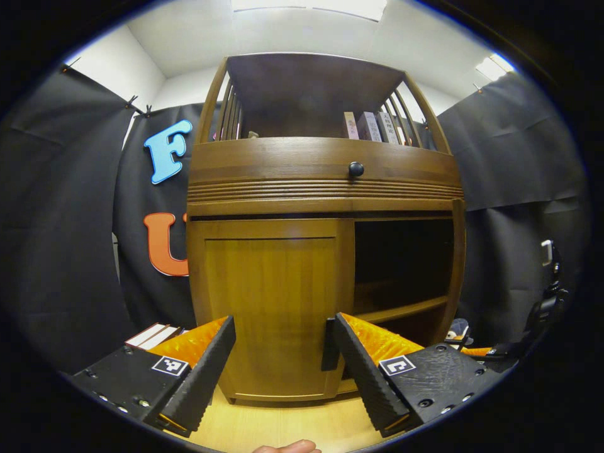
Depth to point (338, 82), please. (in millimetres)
I'd say 495 mm.
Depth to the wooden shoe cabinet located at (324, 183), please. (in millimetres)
I'd say 299 mm.
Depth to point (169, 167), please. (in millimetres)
I'd say 676 mm.
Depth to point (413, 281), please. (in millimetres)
I'd say 518 mm.
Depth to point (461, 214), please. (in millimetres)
I'd say 304 mm.
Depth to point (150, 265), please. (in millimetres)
I'd say 644 mm.
